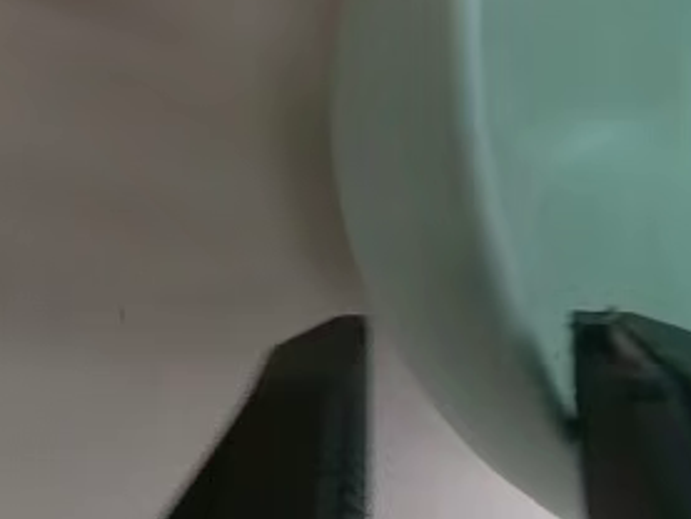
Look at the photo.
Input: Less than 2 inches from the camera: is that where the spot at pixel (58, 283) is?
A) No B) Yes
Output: A)
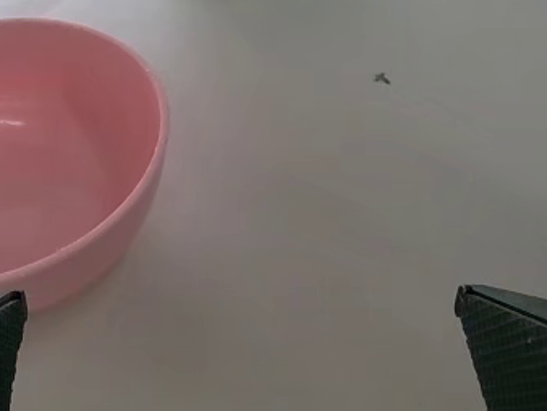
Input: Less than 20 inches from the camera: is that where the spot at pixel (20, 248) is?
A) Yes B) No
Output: A)
